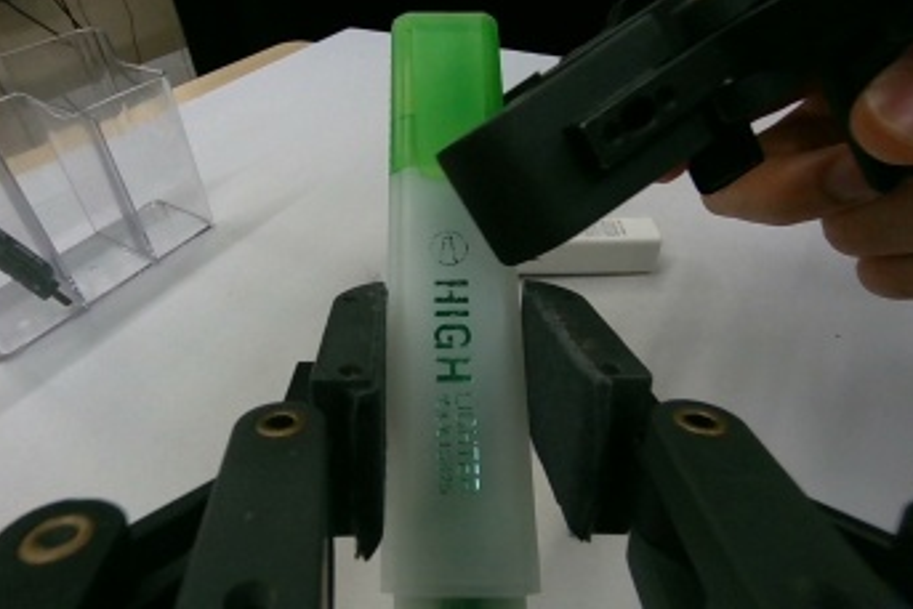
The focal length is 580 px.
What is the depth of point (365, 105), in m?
0.44
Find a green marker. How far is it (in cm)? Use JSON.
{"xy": [456, 370], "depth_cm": 8.2}
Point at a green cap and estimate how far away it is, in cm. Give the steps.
Position in the image: (445, 91)
Edge pixels: (392, 95), (501, 95)
Size in the image = 501 - 392 = 109 px
True size ≈ 1.8 cm
Depth = focal length × true size / size in the image = 580 × 1.8 / 109 = 9.6 cm
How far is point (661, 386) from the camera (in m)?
0.21
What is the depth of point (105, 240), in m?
0.27
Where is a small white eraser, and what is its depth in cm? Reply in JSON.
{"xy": [605, 243], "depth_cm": 24.7}
